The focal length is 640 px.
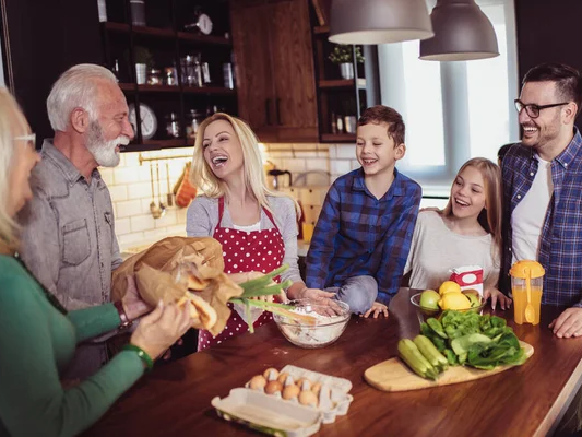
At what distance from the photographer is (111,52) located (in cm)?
437

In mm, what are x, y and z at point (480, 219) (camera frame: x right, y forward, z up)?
(836, 2798, -2)

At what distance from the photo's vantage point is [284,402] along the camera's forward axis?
4.92 ft

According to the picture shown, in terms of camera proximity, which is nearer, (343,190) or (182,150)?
(343,190)

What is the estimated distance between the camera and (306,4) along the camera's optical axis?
176 inches

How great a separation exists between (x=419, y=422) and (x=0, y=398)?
2.92 feet

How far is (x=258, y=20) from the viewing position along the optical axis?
478 centimetres

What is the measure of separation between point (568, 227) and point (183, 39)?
10.2 ft

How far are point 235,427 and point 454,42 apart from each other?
5.27ft

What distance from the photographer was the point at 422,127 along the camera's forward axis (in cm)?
464

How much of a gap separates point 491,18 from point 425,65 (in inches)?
22.6

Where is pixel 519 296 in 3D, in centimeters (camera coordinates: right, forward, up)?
(75, 208, -26)

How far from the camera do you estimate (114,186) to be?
4.42 metres

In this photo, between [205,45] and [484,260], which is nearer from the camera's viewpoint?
[484,260]

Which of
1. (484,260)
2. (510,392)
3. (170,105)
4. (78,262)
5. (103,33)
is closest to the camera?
(510,392)

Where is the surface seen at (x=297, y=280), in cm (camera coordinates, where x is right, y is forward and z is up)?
(3, 253, -24)

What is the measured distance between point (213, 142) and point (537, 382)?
63.5 inches

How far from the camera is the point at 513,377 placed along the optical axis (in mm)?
1694

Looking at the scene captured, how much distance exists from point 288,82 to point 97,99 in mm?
2701

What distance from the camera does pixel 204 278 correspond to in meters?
1.65

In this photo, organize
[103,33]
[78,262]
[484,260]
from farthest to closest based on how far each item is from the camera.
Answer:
1. [103,33]
2. [484,260]
3. [78,262]

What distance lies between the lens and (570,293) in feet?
8.19
